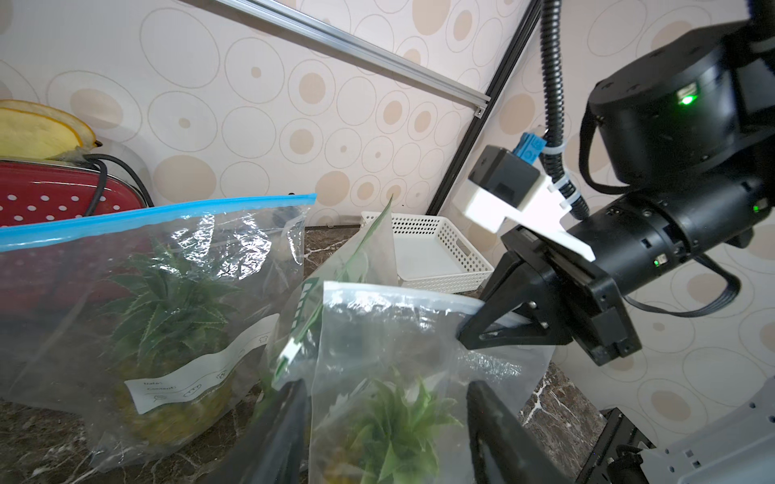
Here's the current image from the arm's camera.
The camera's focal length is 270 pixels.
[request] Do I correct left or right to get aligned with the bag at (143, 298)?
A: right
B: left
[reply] B
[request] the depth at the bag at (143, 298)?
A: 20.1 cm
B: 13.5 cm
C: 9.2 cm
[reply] A
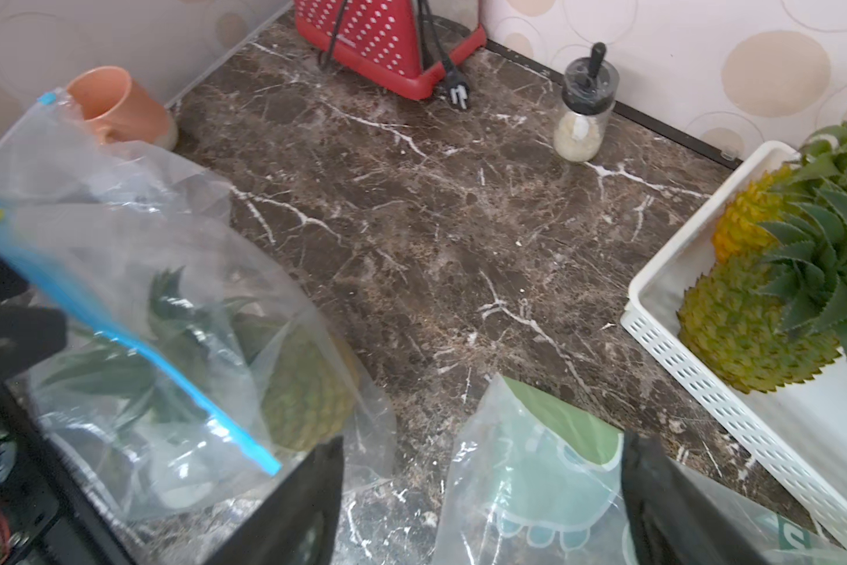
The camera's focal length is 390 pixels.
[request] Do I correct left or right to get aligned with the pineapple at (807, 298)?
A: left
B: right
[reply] B
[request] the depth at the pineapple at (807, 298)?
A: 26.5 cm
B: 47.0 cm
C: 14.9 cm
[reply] A
